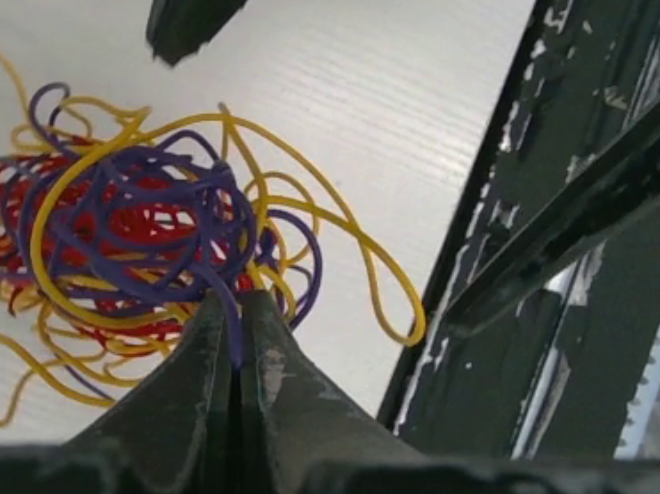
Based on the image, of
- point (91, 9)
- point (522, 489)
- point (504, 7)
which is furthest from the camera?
point (504, 7)

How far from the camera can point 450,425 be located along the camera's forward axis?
1.241 ft

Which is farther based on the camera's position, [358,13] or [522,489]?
[358,13]

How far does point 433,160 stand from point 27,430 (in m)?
0.219

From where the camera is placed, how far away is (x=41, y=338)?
313mm

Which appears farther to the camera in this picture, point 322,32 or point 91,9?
point 322,32

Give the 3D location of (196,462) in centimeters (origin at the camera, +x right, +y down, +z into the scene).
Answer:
(-1.2, 1.9, 7.0)

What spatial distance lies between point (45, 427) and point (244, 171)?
0.461 ft

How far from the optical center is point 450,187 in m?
0.372

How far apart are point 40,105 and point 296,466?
282 mm

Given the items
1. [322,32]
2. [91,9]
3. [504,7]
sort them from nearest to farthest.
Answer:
[91,9] < [322,32] < [504,7]

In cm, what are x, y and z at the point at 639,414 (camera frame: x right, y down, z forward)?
(15.3, 8.3, 40.6)

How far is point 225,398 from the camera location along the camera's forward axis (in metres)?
0.092

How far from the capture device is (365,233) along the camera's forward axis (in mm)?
361

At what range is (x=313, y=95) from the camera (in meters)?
0.349

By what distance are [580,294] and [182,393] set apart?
33.1 centimetres

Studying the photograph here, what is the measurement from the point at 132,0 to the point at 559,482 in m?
0.324

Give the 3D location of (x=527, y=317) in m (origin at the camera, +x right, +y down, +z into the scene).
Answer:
(0.094, 0.033, 0.387)

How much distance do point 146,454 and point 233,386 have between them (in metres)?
0.025

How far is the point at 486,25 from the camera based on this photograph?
372mm

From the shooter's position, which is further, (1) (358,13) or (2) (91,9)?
(1) (358,13)

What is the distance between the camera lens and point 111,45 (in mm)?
320

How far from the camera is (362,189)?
1.177 feet
